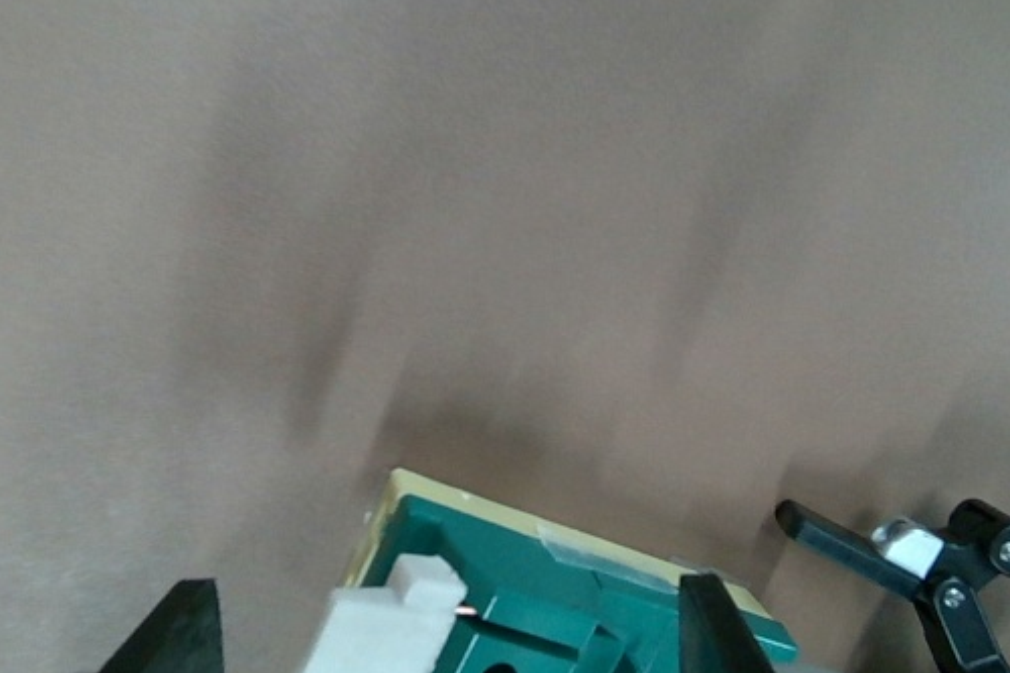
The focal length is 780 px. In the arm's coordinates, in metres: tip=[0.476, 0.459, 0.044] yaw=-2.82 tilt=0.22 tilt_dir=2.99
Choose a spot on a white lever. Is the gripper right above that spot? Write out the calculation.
White lever: pixel (380, 643)
Spot straight below the gripper: (450, 591)
Offset right in the image ~ -0.015 m
Offset up in the image ~ -0.008 m
Image right, in the arm's axes = (cos(yaw), sin(yaw)) = (cos(-2.82), sin(-2.82)) = (-0.949, -0.316)
Image up, in the arm's axes = (-sin(yaw), cos(yaw)) = (0.316, -0.949)
Move = offset right * image right + offset up * image up = -0.015 * (-0.949, -0.316) + (-0.008) * (0.316, -0.949) = (0.012, 0.012) m
Goal = tip + move = (0.476, 0.459) + (0.012, 0.012) = (0.488, 0.471) m
Distance to move = sqrt(0.012**2 + 0.012**2) = 0.017 m
Lined up (within 0.02 m)? 0.017 < 0.02, so yes
